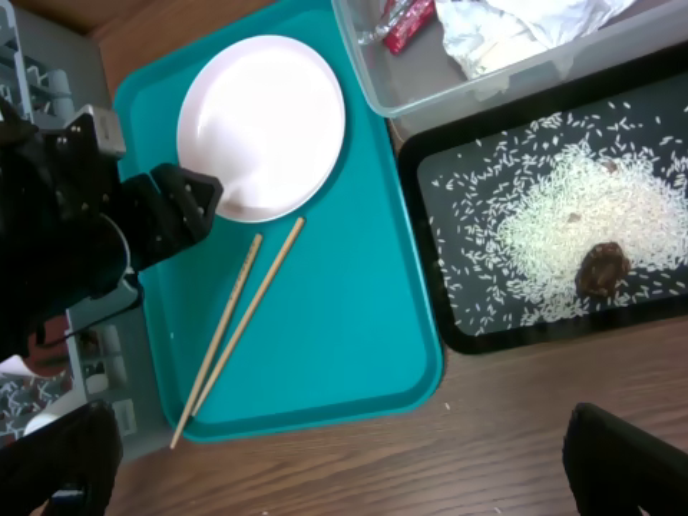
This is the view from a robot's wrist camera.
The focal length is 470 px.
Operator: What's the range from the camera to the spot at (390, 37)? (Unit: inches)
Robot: Its depth is about 16.5 inches.
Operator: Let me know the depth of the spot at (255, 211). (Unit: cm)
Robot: 46.7 centimetres, roughly.
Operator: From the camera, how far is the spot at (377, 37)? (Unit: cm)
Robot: Around 42.2 centimetres.
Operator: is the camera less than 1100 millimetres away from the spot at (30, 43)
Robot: yep
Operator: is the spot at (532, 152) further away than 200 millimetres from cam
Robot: yep
